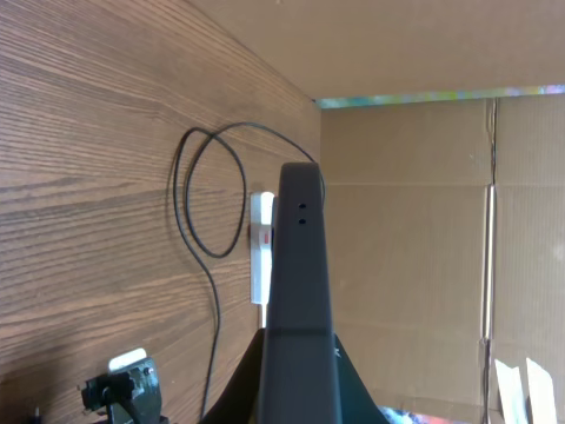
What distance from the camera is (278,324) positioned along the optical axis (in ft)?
0.25

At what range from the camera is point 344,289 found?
3.442ft

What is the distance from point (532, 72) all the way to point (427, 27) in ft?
1.08

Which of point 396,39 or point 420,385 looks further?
point 420,385

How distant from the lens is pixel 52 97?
1.176 feet

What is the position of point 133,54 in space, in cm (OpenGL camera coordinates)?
(-16.9, 17.9, -44.5)

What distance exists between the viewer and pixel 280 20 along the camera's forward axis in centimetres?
58.2

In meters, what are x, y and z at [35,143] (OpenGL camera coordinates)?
(-0.215, 0.060, -0.345)

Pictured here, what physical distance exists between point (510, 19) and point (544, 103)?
41.6cm

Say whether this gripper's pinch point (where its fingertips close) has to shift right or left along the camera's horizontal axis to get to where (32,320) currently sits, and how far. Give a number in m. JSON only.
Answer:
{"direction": "left", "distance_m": 0.223}

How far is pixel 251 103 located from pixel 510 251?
27.36 inches

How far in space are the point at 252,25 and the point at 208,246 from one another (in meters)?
0.35

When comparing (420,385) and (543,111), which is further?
(420,385)

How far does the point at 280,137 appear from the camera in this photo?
2.678ft

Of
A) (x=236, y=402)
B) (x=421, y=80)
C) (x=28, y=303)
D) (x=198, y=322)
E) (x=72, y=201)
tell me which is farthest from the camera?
(x=421, y=80)

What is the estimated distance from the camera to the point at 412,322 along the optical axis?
978 millimetres

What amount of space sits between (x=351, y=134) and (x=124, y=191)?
28.69 inches

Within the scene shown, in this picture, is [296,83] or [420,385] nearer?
[296,83]

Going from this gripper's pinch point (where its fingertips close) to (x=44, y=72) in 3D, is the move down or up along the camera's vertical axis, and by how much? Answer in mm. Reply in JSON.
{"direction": "up", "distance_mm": 158}

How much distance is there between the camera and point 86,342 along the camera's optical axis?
39.4 cm

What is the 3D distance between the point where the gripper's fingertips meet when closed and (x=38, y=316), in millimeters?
342

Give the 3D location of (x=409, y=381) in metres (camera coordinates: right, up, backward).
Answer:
(0.334, -0.445, -0.985)

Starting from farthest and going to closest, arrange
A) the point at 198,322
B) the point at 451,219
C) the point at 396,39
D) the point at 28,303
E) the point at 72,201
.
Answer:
the point at 451,219 → the point at 396,39 → the point at 198,322 → the point at 72,201 → the point at 28,303

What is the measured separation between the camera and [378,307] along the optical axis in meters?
1.01

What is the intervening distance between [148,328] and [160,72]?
1.037ft

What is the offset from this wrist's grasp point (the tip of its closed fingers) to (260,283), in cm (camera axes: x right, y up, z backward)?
(-4.3, -9.7, -61.2)

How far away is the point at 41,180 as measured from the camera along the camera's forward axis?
1.150ft
